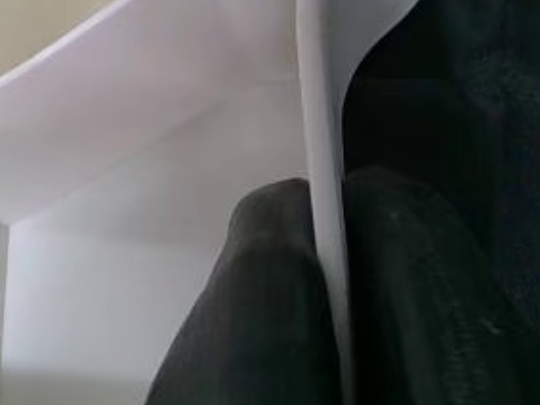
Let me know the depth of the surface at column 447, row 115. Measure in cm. ~12.1 cm
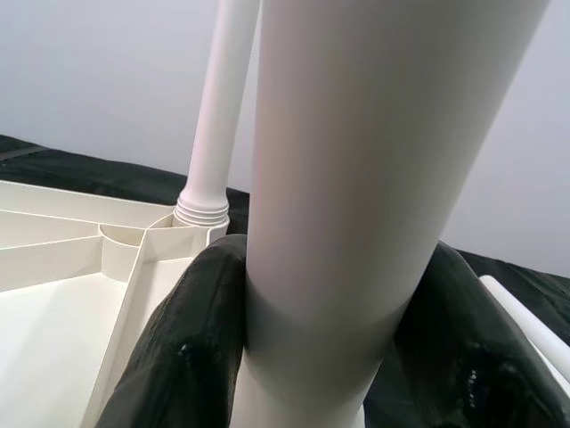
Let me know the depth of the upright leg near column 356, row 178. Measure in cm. ~5.2 cm
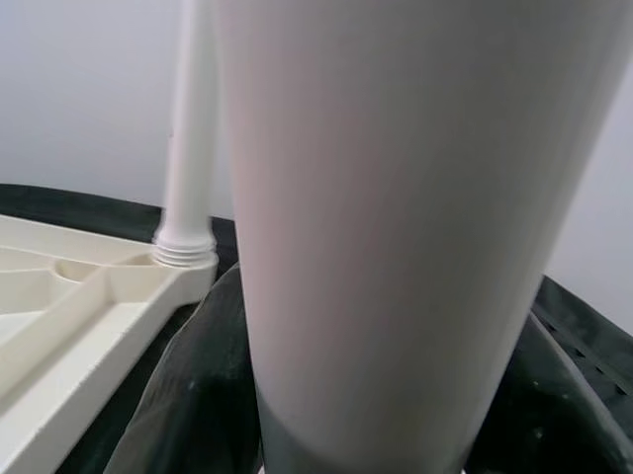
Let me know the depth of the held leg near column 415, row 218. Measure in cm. ~4.5 cm
